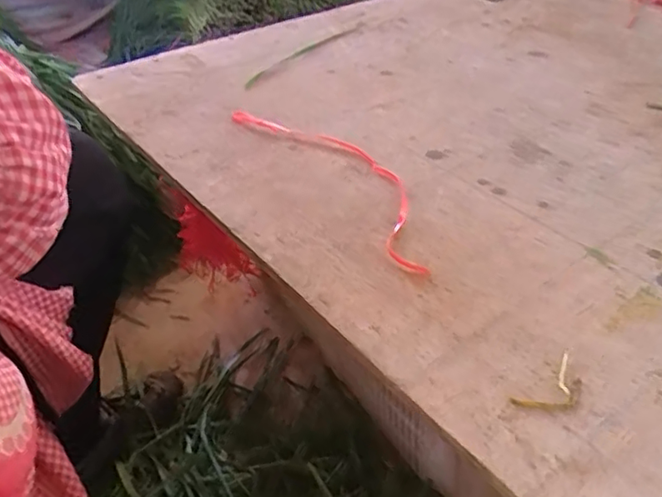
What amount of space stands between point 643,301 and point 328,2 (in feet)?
4.015

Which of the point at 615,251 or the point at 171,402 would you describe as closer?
the point at 615,251

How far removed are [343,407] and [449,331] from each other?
1.465 feet

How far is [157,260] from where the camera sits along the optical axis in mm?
995

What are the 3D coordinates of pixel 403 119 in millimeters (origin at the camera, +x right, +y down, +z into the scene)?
(79, -141, 632)

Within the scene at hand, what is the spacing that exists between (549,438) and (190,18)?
50.06 inches

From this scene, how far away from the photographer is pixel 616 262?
17.27 inches

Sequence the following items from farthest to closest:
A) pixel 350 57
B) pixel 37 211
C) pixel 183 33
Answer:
pixel 183 33
pixel 350 57
pixel 37 211

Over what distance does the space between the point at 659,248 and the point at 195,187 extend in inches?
15.48

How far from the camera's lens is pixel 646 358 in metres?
0.365

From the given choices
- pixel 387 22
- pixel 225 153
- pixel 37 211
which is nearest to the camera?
pixel 37 211

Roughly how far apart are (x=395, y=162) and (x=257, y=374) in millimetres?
444

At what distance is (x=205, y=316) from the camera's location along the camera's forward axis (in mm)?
928

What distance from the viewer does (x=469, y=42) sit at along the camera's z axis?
2.616 ft

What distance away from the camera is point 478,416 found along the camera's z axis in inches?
13.26

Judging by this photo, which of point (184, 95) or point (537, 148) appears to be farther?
point (184, 95)

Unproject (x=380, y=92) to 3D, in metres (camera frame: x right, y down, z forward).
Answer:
(0.060, -0.189, 0.698)

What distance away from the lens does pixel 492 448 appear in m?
0.320

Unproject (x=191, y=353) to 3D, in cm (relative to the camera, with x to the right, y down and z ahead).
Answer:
(-21.3, 16.1, 87.9)

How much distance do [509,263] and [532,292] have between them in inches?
1.33

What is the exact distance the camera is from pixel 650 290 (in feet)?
1.355

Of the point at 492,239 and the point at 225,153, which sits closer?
the point at 492,239

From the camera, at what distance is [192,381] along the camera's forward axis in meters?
0.829
